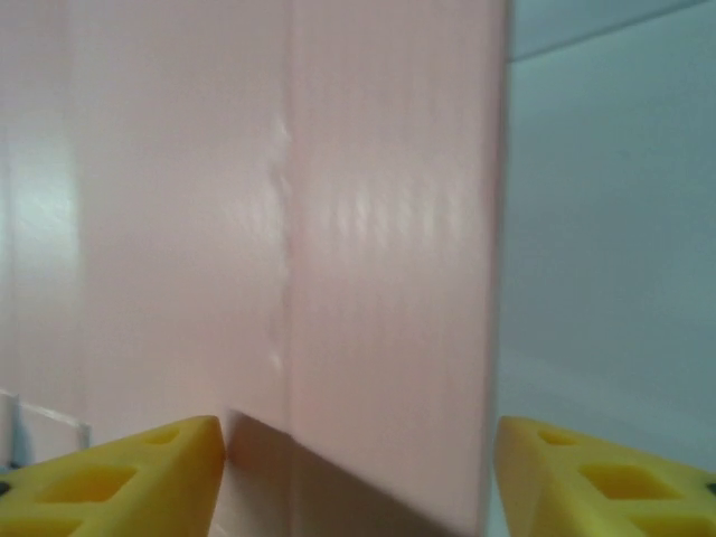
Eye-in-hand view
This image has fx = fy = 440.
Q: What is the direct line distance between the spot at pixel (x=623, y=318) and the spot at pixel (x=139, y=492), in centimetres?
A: roughly 24cm
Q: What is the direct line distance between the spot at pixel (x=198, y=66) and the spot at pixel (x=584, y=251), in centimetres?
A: roughly 25cm
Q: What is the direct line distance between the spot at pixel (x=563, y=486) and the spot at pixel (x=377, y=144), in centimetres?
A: roughly 6cm
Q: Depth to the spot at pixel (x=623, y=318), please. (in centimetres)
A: Maybe 23cm.
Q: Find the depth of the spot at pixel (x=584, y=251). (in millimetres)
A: 273mm, roughly.
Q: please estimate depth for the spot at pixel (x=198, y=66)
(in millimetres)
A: Depth: 95mm.
